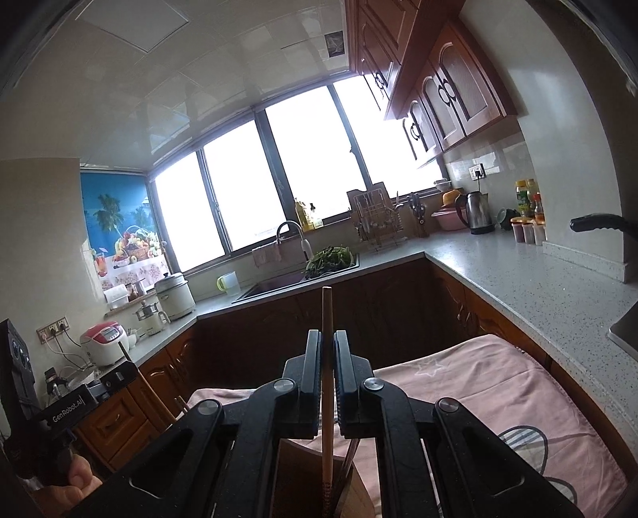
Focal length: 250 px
The estimated distance from the grey counter at (518, 271) to the wooden holder at (295, 474) is seven hundred twenty-eight millimetres.
From the camera, the grey counter at (518, 271) is more distant than the wooden holder at (295, 474) by three hundred seventy-three millimetres.
In this image, the spot at (183, 245) is behind the spot at (499, 249) by roughly one thousand three hundred eighty-six millimetres.
The depth of the dark utensil handle at (351, 458) is one hundred fifty-four millimetres.
The range from the camera to the spot at (379, 432) is sixty-five millimetres.
As for the spot at (256, 376) and the spot at (338, 294), the farther away is the spot at (256, 376).
Relative to the camera, the spot at (183, 292) sits at a depth of one thousand five hundred fifty-five millimetres.
